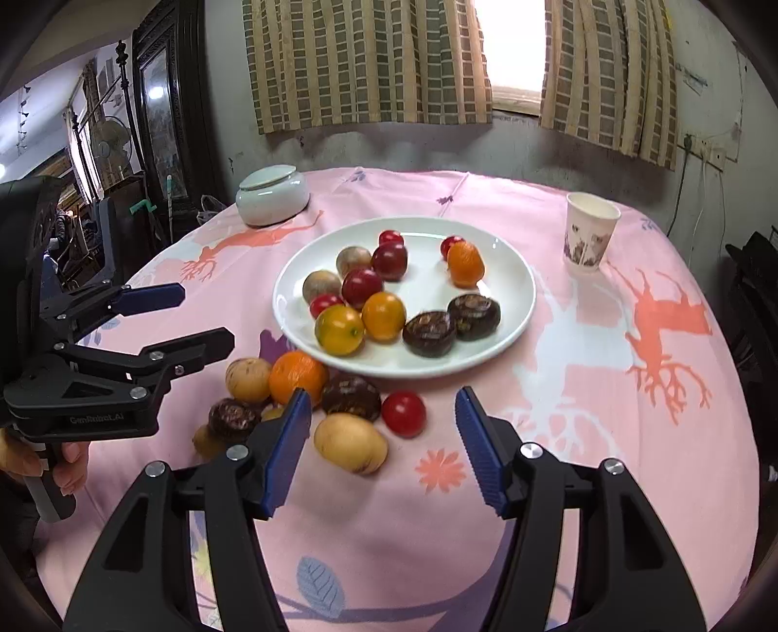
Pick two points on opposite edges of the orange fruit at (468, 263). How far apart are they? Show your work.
True span ≈ 3.5 cm
Edges: (448, 269), (482, 260)
Span in pixels = sqrt((482 - 448)^2 + (269 - 260)^2) = 35 px
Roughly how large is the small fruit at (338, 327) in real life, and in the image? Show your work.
True span ≈ 3.8 cm
Edges: (330, 307), (349, 354)
Span in pixels = sqrt((349 - 330)^2 + (354 - 307)^2) = 51 px
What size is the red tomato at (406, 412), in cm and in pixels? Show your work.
True span ≈ 2.8 cm
Edges: (385, 423), (423, 404)
Span in pixels = sqrt((423 - 385)^2 + (423 - 404)^2) = 42 px
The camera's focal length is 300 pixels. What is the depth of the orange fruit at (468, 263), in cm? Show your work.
Depth = focal length * true span / span in pixels = 300 * 3.5 / 35 = 30.0 cm
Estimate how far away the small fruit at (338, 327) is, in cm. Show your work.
Depth = focal length * true span / span in pixels = 300 * 3.8 / 51 = 22.4 cm
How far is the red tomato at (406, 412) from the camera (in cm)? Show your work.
Depth = focal length * true span / span in pixels = 300 * 2.8 / 42 = 20.0 cm
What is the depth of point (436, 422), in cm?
20.5
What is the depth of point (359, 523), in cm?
15.5
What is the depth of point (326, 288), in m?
0.282
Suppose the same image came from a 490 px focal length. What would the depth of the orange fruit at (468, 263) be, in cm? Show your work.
Depth = focal length * true span / span in pixels = 490 * 3.5 / 35 = 49.0 cm
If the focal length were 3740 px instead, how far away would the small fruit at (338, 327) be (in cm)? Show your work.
Depth = focal length * true span / span in pixels = 3740 * 3.8 / 51 = 278.7 cm
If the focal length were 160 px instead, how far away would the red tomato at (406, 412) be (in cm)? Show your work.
Depth = focal length * true span / span in pixels = 160 * 2.8 / 42 = 10.7 cm
